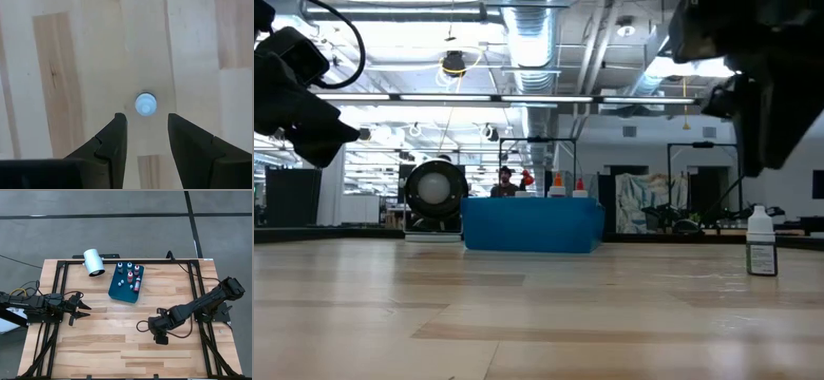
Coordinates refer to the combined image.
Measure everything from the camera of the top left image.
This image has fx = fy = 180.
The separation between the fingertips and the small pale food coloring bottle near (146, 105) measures 37 mm.
